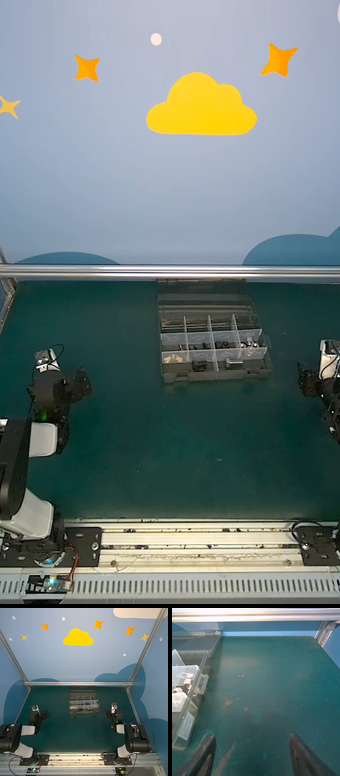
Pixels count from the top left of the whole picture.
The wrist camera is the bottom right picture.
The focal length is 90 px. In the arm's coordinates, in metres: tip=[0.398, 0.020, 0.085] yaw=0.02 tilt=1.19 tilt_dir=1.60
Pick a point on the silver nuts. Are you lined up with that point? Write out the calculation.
Silver nuts: at (186, 684)
Going straight down, the gripper lands at: (251, 756)
Gap right in the image ≈ -0.145 m
Gap up in the image ≈ 0.122 m
Image right, in the arm's axes = (cos(yaw), sin(yaw)) = (cos(0.02), sin(0.02)) = (1.000, 0.020)
Image up, in the arm's axes = (-sin(yaw), cos(yaw)) = (-0.020, 1.000)
Move = gap right × image right + gap up × image up = -0.145 × (1.000, 0.020) + 0.122 × (-0.020, 1.000) = (-0.147, 0.119) m
Target = tip + move = (0.398, 0.020) + (-0.147, 0.119) = (0.251, 0.139) m
Length of the move = √((-0.147)² + 0.119²) = 0.189 m
Lined up (within 0.02 m)? 0.189 ≥ 0.02, so no
